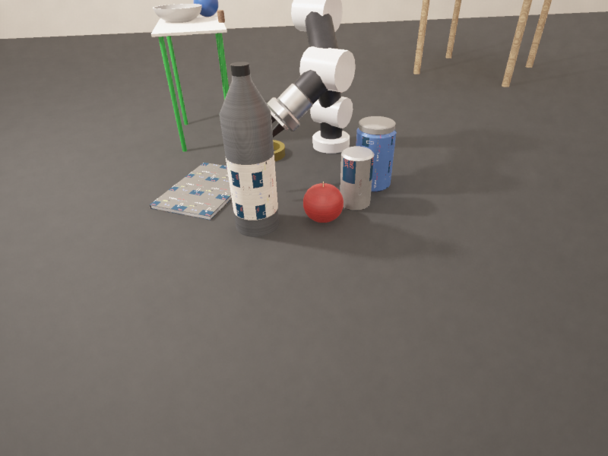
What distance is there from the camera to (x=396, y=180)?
94.6cm

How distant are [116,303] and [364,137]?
1.868 feet

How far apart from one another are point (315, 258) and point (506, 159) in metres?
0.639

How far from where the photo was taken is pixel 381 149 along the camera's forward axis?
0.836 metres

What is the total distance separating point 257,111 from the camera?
25.27 inches

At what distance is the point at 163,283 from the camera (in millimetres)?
667

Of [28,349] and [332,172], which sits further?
[332,172]

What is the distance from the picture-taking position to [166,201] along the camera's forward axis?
0.868 meters

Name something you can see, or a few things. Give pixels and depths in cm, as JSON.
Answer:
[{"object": "bowl", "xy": [178, 13], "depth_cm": 101.6}, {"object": "book", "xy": [197, 193], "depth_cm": 89.6}, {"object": "bottle", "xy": [249, 155], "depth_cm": 67.1}, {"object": "jar", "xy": [381, 144], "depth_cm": 83.0}]

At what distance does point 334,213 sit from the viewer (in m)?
0.767

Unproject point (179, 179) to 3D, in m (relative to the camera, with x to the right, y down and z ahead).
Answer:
(-0.309, -0.120, 0.976)

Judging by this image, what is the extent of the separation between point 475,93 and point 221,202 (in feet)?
3.784

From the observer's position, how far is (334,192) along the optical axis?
2.516 ft

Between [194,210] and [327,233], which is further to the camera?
[194,210]

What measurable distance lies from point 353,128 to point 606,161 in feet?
2.202

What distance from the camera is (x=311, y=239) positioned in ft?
2.492

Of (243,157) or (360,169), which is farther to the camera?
(360,169)

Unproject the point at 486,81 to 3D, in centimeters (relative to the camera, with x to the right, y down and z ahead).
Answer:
(75.9, -60.8, 163.0)
